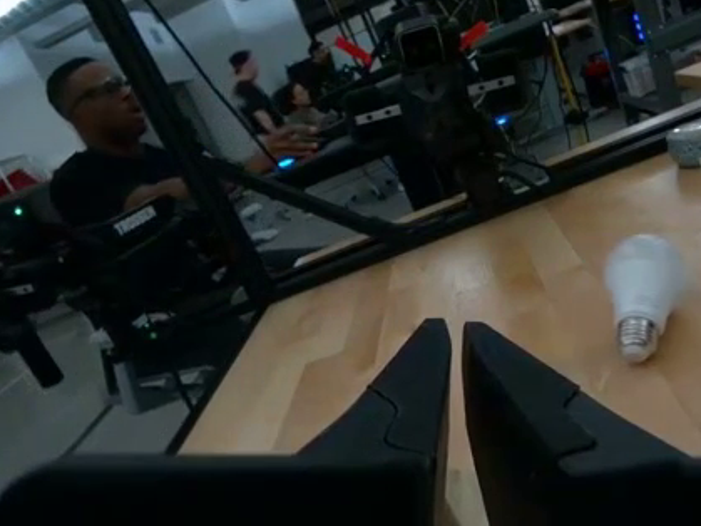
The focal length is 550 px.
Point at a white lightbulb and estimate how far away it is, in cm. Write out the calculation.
Location: (644, 265)
Edge pixels: (615, 303), (681, 290)
Span in pixels = √((681 - 615)² + (303 - 290)²) = 67 px
True span ≈ 5.0 cm
Distance = focal length · true span / span in pixels = 550 · 5.0 / 67 = 41.0 cm
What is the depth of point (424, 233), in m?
0.758
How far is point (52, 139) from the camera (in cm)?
405.9
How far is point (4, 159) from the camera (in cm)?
394.9
